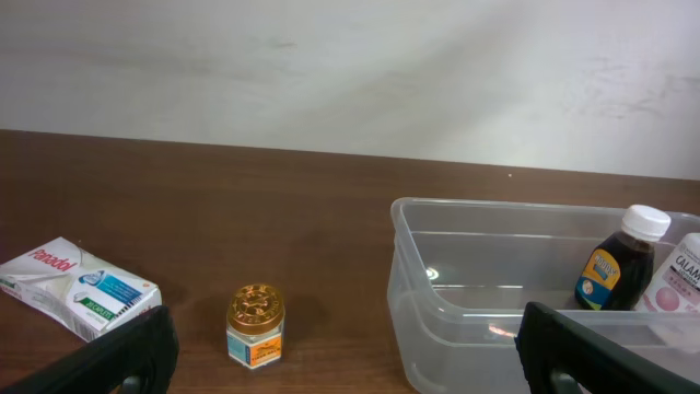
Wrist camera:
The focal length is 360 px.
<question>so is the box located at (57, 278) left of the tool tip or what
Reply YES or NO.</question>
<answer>YES.</answer>
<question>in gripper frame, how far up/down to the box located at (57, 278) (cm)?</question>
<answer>down by 10.0</answer>
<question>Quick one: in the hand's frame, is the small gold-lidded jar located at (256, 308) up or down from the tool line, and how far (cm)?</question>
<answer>down by 10.4</answer>
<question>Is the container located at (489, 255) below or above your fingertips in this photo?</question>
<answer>Above.</answer>
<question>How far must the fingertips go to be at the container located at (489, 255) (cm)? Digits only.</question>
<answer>28.7</answer>
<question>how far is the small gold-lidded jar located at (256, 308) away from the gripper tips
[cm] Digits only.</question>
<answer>16.8</answer>
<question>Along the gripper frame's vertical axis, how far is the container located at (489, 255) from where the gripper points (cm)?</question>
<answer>down by 13.1</answer>
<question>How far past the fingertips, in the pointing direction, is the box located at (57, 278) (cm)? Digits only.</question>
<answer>14.1</answer>
